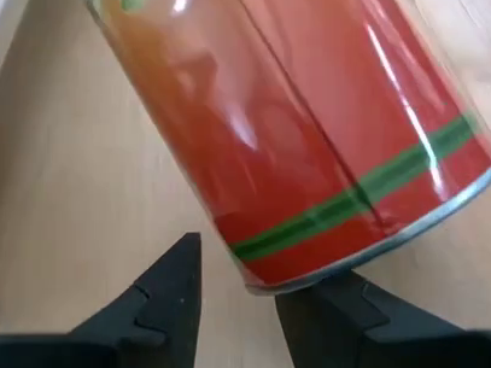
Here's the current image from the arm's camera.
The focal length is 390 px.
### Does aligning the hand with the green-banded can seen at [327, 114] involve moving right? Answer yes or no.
Yes.

